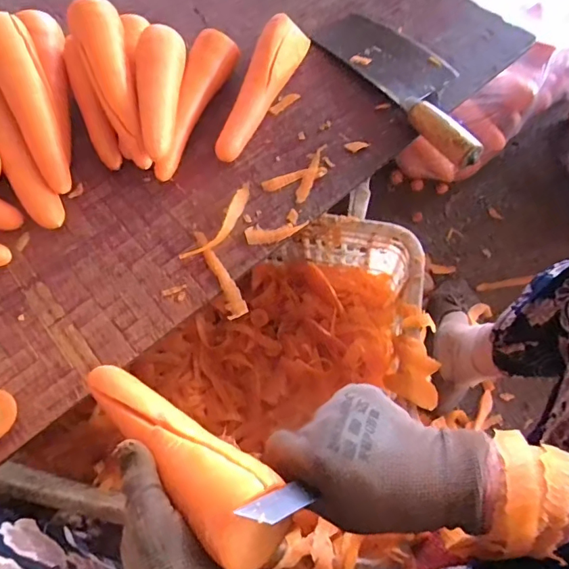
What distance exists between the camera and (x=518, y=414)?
745mm

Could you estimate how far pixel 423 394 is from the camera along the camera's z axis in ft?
1.606

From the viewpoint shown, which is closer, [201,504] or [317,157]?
[201,504]

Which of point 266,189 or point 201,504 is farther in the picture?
point 266,189

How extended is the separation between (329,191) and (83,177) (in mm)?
273

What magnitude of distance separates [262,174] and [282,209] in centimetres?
5.0

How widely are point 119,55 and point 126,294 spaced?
257 mm

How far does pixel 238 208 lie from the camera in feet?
1.616

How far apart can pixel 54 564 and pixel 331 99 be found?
513 millimetres

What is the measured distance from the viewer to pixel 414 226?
0.874 metres

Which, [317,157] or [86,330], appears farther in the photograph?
[317,157]

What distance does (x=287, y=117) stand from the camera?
0.543m

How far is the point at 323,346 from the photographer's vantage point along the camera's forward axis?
61.7cm

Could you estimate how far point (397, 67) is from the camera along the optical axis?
551 mm

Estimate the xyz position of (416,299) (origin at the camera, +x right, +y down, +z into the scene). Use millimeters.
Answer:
(142, 16, 518)

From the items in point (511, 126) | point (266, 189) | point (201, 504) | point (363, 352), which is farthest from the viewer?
point (511, 126)

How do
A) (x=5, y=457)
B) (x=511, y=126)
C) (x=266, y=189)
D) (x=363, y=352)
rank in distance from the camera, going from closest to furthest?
(x=5, y=457)
(x=266, y=189)
(x=363, y=352)
(x=511, y=126)

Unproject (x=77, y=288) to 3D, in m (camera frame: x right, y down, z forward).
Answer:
(-0.206, 0.004, 0.471)

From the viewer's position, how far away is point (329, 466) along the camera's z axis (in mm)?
300

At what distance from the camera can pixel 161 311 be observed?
18.01 inches

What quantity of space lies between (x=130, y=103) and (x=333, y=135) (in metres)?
0.221

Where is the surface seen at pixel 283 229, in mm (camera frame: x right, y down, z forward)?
(-1, -56, 481)

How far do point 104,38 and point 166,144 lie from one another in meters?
0.144
